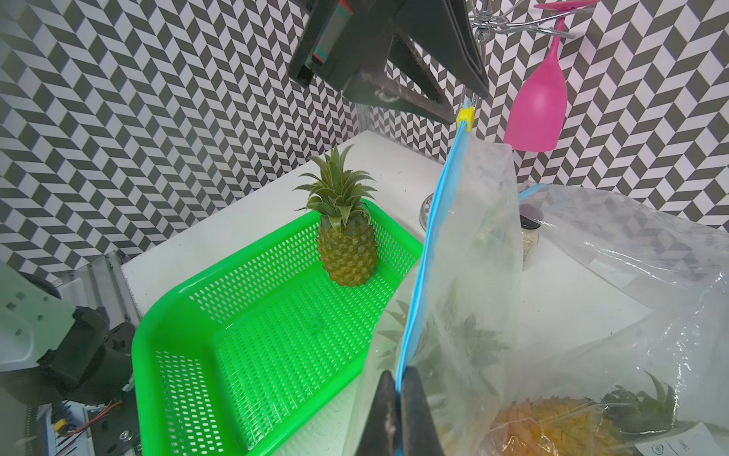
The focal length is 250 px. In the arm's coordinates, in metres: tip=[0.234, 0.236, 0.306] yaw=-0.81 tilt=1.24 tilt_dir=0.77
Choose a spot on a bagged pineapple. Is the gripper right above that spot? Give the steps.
Bagged pineapple: at (552, 428)
Going straight down, the gripper lands at: (391, 383)
Error right in the picture ≈ 0.154 m
Error up in the picture ≈ 0.019 m (measured parallel to the ground, though from here the point appears below the landing spot)
Picture right, in the arm's axes = (cos(yaw), sin(yaw)) = (cos(-0.81), sin(-0.81)) = (0.689, -0.724)
Picture up, in the arm's axes = (-sin(yaw), cos(yaw)) = (0.724, 0.689)
Move = error right · picture right + error up · picture up = 0.154 · (0.689, -0.724) + 0.019 · (0.724, 0.689) = (0.120, -0.098) m
New position = tip + move = (0.234, 0.236) + (0.120, -0.098) = (0.354, 0.138) m
Length of the move = √(0.120² + (-0.098)²) = 0.155 m
Lined up (within 0.02 m)? 0.155 ≥ 0.02, so no
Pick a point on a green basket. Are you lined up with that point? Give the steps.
Green basket: at (256, 355)
Going straight down, the gripper lands at: (391, 383)
Error right in the picture ≈ -0.198 m
Error up in the picture ≈ 0.122 m
Picture right, in the arm's axes = (cos(yaw), sin(yaw)) = (cos(-0.81), sin(-0.81)) = (0.689, -0.724)
Picture up, in the arm's axes = (-sin(yaw), cos(yaw)) = (0.724, 0.689)
Move = error right · picture right + error up · picture up = -0.198 · (0.689, -0.724) + 0.122 · (0.724, 0.689) = (-0.048, 0.227) m
New position = tip + move = (0.234, 0.236) + (-0.048, 0.227) = (0.186, 0.463) m
Length of the move = √((-0.048)² + 0.227²) = 0.232 m
Lined up (within 0.02 m)? 0.232 ≥ 0.02, so no
